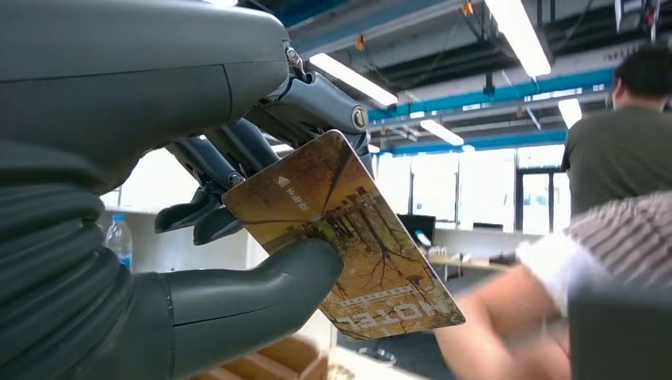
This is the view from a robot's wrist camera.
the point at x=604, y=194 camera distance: 99.1 centimetres
